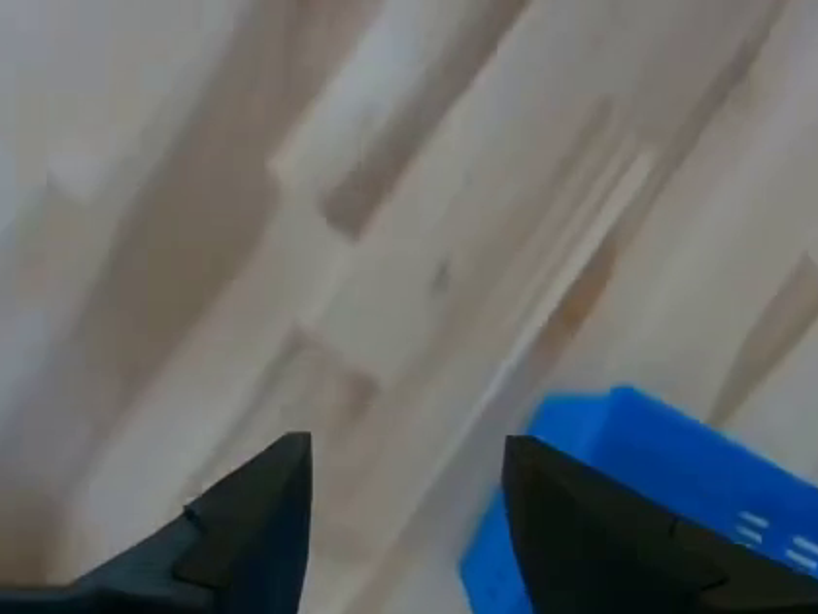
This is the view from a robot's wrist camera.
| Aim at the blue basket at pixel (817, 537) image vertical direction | down |
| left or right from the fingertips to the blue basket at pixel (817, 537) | right |
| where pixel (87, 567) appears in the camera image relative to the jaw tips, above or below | below |
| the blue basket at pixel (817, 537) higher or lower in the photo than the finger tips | lower |
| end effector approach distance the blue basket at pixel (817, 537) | 5.4 inches |
